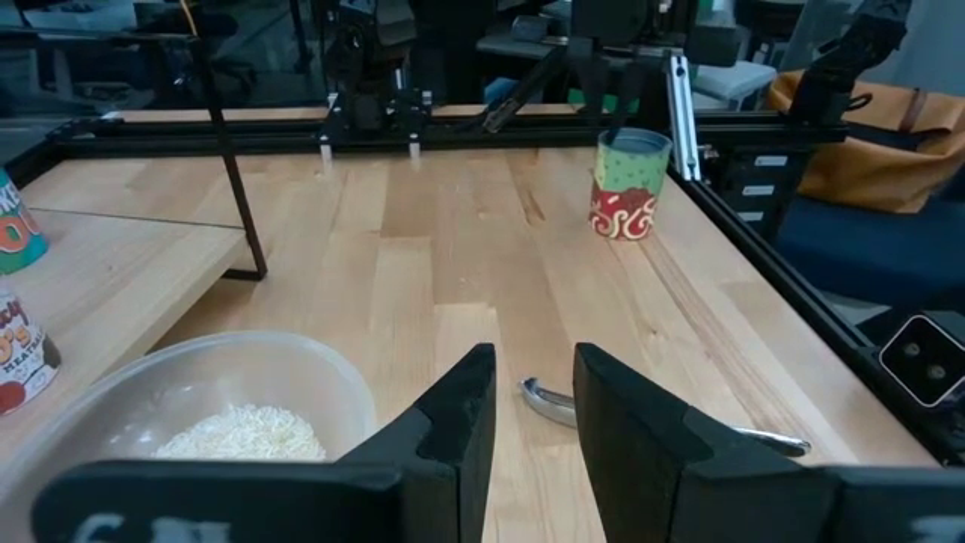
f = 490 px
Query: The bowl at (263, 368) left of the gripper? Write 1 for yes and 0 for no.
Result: 1
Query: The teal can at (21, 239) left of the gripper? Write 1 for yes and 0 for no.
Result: 1
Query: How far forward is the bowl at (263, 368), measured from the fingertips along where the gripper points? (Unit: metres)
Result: 0.142 m along the approach axis.
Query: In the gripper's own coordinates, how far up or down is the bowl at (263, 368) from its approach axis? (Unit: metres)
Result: The TCP, moving up or down in the gripper's own frame to center on the bowl at (263, 368), needs to go 0.086 m down.
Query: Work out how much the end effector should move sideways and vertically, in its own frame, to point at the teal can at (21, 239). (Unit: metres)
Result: It's 0.319 m to the left and 0.030 m down in the gripper's frame.
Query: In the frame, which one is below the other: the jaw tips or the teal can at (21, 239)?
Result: The jaw tips appear below the teal can at (21, 239) in the frame.
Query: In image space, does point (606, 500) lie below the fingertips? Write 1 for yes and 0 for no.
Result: 1.
